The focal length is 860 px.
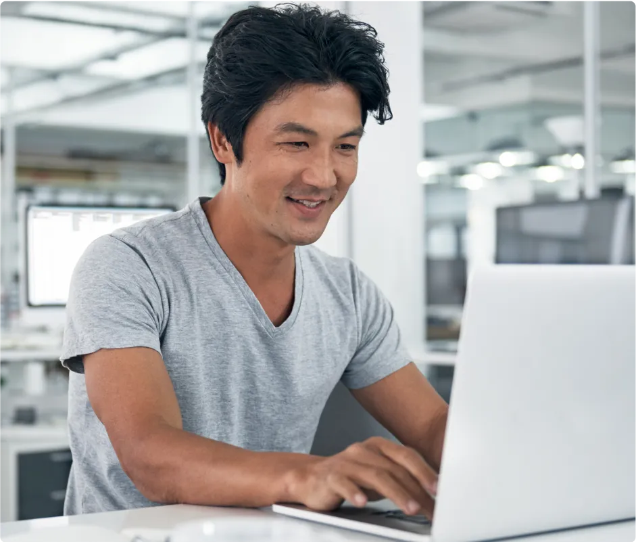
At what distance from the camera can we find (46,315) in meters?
3.36

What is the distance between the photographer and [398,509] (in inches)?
35.4

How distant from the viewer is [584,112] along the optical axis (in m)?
4.05

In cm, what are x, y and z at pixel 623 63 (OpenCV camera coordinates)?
(200, -135, 560)

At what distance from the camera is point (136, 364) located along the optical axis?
42.1 inches

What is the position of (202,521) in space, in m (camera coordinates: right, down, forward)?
(-0.10, 0.21, 0.72)

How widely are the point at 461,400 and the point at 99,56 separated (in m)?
8.61

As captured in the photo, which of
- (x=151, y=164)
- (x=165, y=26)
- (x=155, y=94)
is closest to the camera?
(x=165, y=26)

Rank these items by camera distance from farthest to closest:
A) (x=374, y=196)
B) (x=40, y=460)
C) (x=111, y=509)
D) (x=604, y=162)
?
1. (x=604, y=162)
2. (x=40, y=460)
3. (x=374, y=196)
4. (x=111, y=509)

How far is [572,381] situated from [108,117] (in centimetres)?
1100

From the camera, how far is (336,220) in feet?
7.54

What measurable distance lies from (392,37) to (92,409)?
1552 millimetres

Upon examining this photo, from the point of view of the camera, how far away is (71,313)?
116 cm

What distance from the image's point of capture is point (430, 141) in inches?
404

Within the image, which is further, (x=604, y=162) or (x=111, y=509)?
(x=604, y=162)

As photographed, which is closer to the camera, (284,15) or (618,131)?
(284,15)

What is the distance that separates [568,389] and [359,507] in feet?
0.76

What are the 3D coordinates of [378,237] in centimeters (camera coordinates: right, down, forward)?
(17, -9, 237)

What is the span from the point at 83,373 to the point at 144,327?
161mm

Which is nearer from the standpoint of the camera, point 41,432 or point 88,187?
point 41,432

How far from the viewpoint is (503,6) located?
6.09 meters

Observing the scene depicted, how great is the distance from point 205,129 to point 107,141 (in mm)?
11589

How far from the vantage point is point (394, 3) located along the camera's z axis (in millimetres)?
2371
